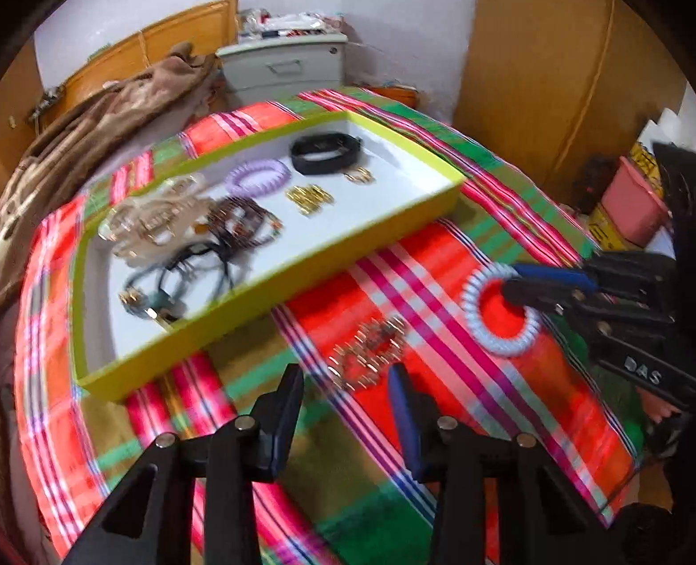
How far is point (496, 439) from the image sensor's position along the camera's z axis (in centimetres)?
6.6

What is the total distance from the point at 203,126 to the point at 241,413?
0.342m

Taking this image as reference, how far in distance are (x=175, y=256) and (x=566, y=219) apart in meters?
0.358

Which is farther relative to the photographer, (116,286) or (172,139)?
(172,139)

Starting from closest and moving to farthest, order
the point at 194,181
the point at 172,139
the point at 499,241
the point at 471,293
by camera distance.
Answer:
1. the point at 471,293
2. the point at 194,181
3. the point at 499,241
4. the point at 172,139

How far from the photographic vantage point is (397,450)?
10.7 cm

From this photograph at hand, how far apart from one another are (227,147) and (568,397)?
1.043ft

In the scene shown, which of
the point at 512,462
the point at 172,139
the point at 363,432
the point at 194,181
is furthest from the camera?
the point at 172,139

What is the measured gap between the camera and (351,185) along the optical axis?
21.0 cm

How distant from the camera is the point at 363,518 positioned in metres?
0.088

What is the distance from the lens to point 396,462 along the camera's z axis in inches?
4.07

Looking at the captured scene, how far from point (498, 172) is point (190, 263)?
304 mm

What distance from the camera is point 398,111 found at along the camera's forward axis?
12.39 inches

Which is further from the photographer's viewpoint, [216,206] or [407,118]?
[407,118]

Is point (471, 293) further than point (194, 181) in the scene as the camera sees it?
No

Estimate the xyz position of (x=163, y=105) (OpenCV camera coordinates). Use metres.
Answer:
(-0.416, -0.416, 0.418)

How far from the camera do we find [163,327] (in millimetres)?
124

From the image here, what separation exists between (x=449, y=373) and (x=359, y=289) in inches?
2.72

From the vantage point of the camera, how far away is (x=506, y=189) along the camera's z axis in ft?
0.762

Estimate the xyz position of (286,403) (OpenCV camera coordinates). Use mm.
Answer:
(-22, 43, 89)

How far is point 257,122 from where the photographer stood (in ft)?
0.916

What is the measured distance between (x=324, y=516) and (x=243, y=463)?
6.5 centimetres

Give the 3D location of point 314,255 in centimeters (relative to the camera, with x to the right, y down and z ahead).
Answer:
(-1.6, -1.3, 13.1)
